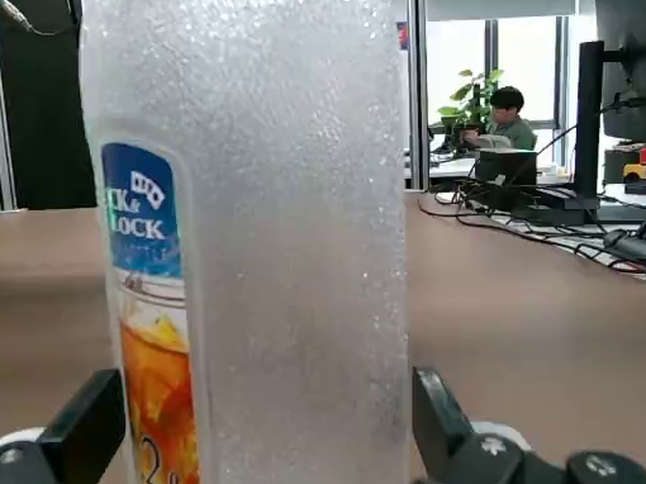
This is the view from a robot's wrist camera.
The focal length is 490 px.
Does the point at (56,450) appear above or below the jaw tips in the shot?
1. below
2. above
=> 1
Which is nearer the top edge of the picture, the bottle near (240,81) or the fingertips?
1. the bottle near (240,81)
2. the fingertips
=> 1
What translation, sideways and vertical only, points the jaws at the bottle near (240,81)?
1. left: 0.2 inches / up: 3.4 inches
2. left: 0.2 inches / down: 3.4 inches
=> 1
